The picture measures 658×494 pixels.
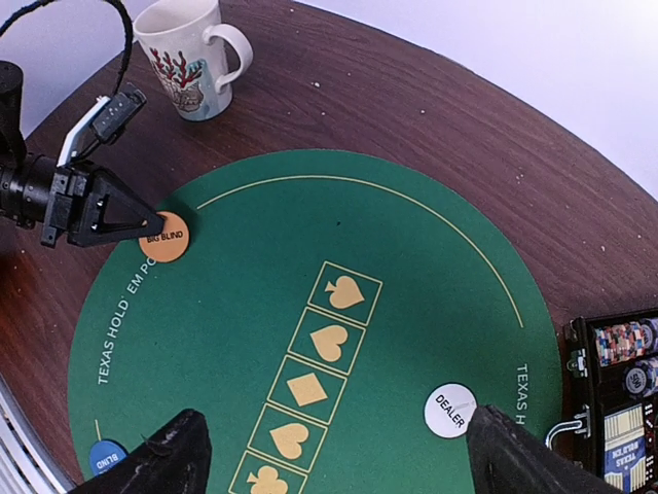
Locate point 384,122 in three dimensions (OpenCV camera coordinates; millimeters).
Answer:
(59, -142, 391)

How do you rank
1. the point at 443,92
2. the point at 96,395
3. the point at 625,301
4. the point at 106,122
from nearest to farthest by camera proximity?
the point at 106,122, the point at 96,395, the point at 625,301, the point at 443,92

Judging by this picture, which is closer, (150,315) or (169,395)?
(169,395)

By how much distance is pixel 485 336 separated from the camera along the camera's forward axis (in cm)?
29.1

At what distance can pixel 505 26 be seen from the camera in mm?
365

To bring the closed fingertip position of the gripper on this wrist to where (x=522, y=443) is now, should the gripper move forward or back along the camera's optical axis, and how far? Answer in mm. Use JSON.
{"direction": "back", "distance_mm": 26}

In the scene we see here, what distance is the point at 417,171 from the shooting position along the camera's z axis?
36.3cm

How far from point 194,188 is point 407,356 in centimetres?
26.7

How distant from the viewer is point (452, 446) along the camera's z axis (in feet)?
0.823

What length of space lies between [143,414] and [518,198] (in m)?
0.441

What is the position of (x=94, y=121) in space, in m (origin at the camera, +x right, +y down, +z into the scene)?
(-0.195, -0.099, 0.226)

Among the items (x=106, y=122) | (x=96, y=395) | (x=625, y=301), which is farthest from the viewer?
(x=625, y=301)

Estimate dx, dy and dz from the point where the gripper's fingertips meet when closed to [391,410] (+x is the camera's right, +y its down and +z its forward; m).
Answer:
(0.046, 0.083, 0.173)

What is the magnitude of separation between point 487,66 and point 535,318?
0.358m

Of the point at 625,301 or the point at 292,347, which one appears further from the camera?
the point at 625,301

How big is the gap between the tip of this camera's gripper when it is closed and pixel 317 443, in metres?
0.194

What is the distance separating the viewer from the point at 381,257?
0.320m

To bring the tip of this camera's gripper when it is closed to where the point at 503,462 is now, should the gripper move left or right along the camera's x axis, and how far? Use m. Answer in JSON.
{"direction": "right", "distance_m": 0.044}

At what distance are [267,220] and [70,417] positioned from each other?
0.285 m

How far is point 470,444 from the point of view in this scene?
94mm

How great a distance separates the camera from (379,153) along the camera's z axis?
371mm

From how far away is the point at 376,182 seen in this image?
353 millimetres

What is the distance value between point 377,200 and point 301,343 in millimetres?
157

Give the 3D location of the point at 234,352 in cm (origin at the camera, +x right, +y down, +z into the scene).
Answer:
(-8.4, 9.2, 28.1)

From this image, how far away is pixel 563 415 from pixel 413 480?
0.159m

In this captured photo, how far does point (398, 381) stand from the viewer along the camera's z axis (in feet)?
0.902

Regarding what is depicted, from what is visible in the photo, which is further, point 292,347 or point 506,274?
point 506,274
